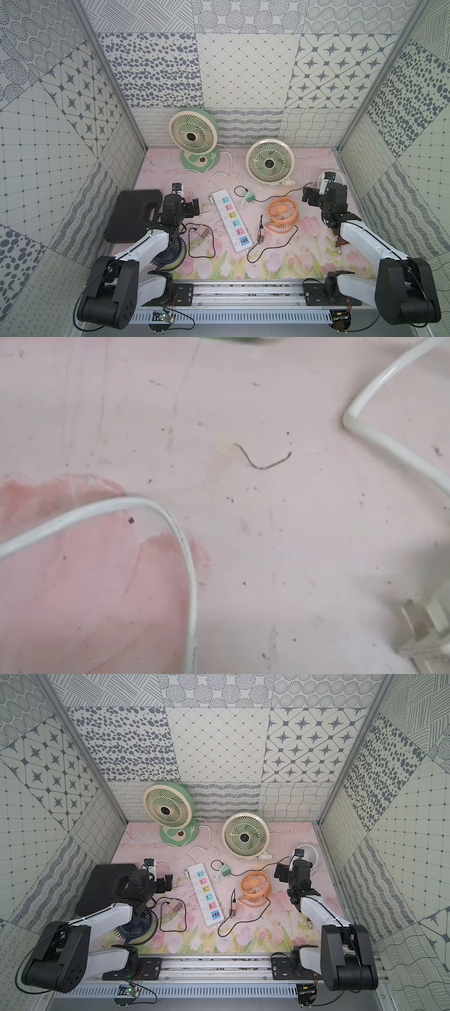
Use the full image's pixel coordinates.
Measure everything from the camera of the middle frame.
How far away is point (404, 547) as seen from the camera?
202 mm

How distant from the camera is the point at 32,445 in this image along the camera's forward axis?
0.691ft

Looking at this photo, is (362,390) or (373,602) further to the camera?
(362,390)

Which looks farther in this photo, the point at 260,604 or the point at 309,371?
the point at 309,371

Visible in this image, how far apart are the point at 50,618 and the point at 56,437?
85 mm

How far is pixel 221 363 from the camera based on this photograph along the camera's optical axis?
0.251m

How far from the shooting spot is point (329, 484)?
8.51 inches

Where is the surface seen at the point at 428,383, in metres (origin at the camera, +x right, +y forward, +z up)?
(0.115, 0.258, 0.064)

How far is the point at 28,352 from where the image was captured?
0.241 meters

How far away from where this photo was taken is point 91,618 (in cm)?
17.2

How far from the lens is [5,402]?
0.727 ft

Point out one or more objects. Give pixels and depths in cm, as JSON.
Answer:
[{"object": "white plug", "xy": [439, 649], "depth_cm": 16.6}]

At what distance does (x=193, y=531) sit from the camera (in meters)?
0.196

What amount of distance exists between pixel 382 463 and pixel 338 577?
6.6cm

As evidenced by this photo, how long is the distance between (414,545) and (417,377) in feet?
0.342

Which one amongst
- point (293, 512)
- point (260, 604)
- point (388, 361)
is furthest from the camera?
point (388, 361)

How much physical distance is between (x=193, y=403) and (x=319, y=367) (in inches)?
2.99

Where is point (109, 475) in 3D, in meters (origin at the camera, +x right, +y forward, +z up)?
(-0.054, 0.207, 0.013)
